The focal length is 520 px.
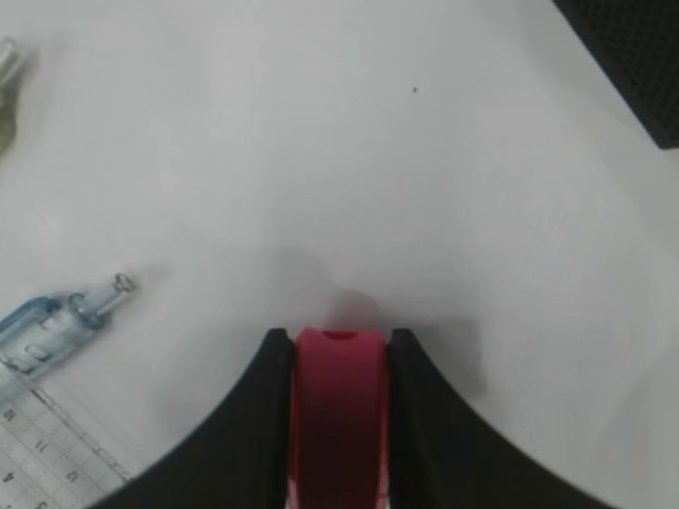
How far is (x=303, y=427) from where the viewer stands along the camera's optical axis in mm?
97

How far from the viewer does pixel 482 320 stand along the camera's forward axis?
13.4 centimetres

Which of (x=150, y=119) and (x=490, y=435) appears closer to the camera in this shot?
(x=490, y=435)

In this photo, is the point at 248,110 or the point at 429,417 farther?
the point at 248,110

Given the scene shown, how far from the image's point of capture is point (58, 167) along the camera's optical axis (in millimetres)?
128

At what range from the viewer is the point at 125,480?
12.5 centimetres

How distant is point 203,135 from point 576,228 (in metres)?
0.10

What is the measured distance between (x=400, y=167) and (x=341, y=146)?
0.02m

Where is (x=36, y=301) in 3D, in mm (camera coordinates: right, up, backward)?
(-73, -16, -126)

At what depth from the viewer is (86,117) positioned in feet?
0.42

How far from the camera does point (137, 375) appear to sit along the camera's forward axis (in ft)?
0.43

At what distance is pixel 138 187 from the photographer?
129 millimetres

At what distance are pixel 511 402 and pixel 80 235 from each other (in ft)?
0.38

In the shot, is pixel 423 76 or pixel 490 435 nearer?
pixel 490 435

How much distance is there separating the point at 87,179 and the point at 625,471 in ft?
0.51

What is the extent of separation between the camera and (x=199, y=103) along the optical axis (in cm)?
12.9

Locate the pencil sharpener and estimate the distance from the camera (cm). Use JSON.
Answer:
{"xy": [337, 409], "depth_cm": 9.7}

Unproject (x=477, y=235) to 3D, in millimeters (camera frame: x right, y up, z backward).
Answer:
(35, 0, -133)
